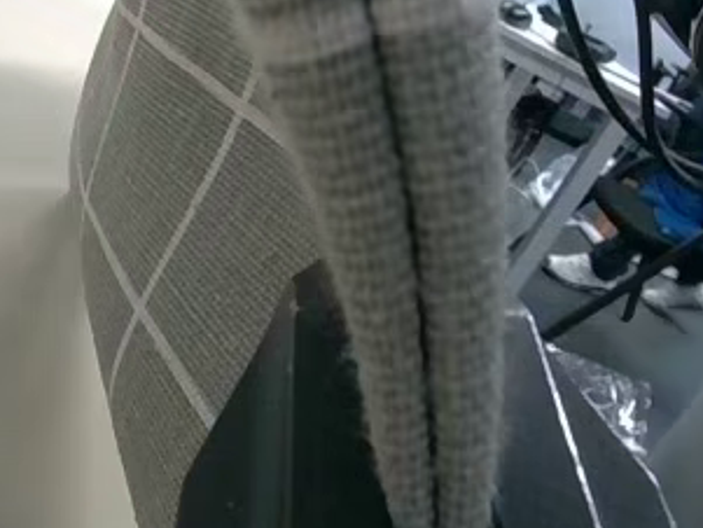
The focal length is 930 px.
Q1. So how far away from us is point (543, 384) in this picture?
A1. 7 cm

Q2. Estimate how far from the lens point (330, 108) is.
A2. 6 cm

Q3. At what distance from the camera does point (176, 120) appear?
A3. 13 cm

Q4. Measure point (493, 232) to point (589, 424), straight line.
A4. 2 cm

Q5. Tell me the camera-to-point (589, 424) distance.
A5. 7 cm

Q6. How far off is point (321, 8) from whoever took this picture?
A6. 6 cm

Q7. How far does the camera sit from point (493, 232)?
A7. 6 cm

